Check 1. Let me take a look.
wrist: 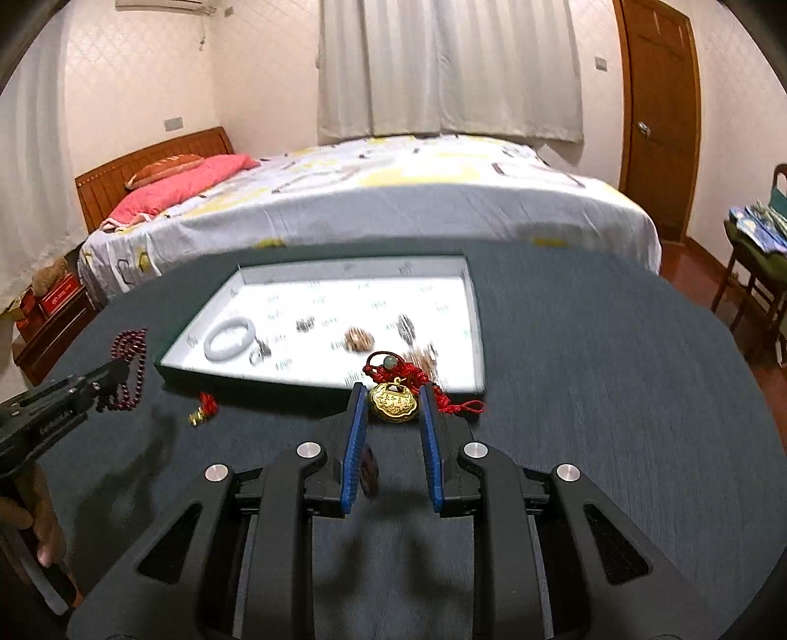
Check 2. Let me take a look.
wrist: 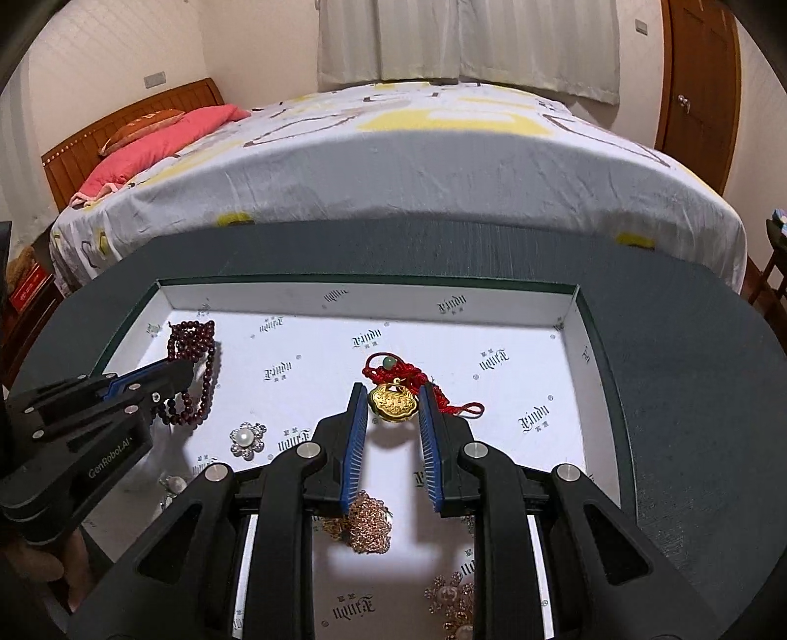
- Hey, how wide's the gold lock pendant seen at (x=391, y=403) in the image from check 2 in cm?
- 1.9 cm
